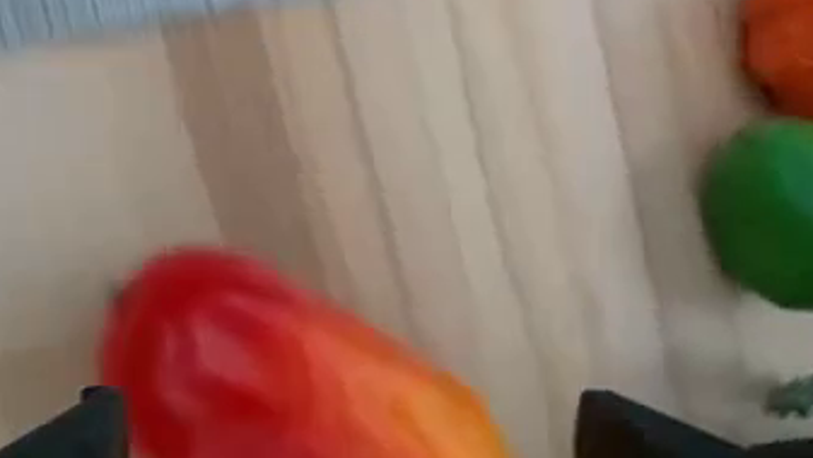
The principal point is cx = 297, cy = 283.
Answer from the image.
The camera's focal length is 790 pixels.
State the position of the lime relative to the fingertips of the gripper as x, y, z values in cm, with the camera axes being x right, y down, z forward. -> (14.6, -4.5, 13.2)
